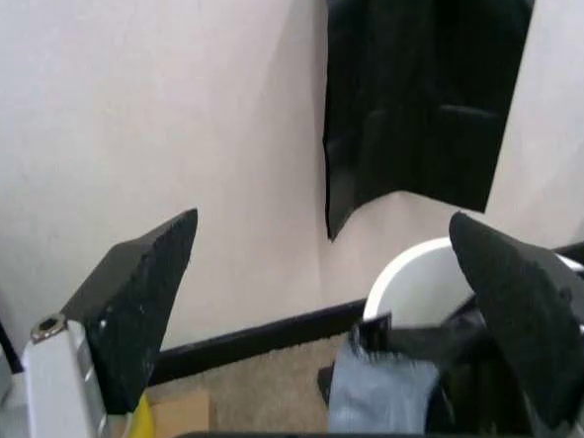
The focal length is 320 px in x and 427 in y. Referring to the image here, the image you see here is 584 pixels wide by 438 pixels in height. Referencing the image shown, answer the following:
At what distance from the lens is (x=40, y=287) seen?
0.457 meters

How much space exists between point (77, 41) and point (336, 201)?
1.116ft

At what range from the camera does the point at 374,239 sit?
22.43 inches

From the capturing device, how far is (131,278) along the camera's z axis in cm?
8.3

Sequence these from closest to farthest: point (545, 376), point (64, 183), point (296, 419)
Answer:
point (545, 376)
point (64, 183)
point (296, 419)

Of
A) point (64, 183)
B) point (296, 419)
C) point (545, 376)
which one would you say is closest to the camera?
point (545, 376)

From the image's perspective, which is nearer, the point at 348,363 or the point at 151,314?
the point at 151,314

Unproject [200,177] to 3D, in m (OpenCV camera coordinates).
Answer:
(-0.129, -0.044, 0.455)

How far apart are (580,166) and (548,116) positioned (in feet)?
0.467

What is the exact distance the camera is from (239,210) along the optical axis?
0.487 meters

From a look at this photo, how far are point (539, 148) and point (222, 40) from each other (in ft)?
1.876

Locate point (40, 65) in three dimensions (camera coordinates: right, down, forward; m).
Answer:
(-0.283, -0.129, 0.364)

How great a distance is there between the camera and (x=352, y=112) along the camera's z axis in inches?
16.12

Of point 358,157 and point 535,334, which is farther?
point 358,157

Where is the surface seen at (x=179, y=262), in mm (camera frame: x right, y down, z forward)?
(-38, 11, 109)

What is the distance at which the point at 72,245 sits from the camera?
0.447 metres

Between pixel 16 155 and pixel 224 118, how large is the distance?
25.1cm

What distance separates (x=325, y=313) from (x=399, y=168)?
242mm

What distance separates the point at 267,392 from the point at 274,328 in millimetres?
82

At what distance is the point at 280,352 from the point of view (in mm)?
602

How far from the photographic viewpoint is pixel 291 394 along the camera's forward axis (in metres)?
0.548

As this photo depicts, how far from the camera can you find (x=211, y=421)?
1.577ft

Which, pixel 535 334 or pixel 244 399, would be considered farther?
pixel 244 399
